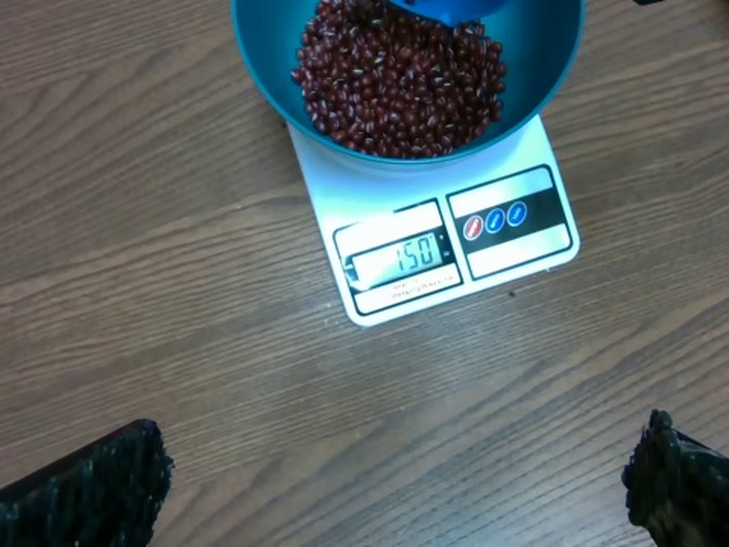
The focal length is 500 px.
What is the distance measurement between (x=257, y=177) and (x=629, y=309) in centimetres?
25.9

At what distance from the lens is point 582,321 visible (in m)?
0.31

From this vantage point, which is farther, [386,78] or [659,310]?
[659,310]

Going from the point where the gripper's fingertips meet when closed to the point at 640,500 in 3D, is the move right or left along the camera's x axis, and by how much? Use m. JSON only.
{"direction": "right", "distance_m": 0.048}

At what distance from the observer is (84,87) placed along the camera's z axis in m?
0.35

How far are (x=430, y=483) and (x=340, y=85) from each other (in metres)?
0.24

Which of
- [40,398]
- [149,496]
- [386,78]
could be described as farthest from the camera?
[40,398]

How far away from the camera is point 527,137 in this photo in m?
0.30

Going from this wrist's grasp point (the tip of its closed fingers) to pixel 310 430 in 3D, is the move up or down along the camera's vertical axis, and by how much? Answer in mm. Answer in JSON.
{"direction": "down", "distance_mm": 64}

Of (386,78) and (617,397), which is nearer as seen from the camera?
(386,78)

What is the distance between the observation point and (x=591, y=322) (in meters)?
0.31

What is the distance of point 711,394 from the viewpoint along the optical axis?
0.972ft

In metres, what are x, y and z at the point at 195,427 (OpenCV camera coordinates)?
(-0.105, 0.097, 0.318)

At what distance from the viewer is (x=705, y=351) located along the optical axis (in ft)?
0.98

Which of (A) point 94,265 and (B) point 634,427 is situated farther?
(A) point 94,265

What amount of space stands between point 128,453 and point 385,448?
240mm

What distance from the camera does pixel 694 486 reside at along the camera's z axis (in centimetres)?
7.5

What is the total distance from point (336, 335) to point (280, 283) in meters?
0.05

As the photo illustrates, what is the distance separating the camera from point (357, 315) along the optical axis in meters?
0.30

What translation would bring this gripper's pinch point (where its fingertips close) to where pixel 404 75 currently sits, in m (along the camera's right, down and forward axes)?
(0.015, -0.142, 0.172)

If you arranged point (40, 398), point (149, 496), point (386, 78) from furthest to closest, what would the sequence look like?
point (40, 398) > point (386, 78) > point (149, 496)

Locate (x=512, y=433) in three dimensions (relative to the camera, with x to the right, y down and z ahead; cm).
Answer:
(9.4, 10.1, 30.3)

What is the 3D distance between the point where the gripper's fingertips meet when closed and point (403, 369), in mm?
220

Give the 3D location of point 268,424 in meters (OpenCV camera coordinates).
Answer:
(-0.060, 0.095, 0.315)

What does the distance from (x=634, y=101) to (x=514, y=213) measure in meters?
0.12

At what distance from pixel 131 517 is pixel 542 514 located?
0.915 feet

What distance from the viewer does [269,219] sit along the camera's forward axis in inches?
12.96
